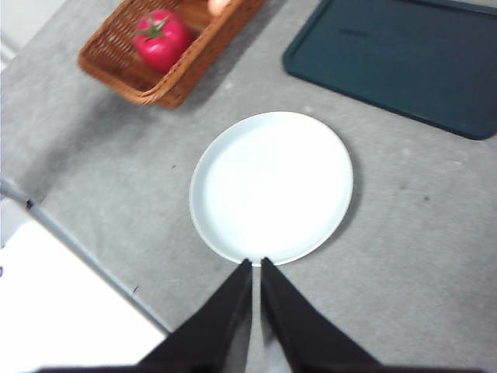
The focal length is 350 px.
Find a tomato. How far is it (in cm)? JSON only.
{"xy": [163, 36], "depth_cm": 48.7}
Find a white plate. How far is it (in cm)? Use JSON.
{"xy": [273, 180], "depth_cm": 40.2}
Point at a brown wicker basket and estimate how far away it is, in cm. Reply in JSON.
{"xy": [107, 56], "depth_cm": 54.1}
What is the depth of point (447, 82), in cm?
38.3
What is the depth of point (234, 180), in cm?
41.8
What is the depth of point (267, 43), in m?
0.495
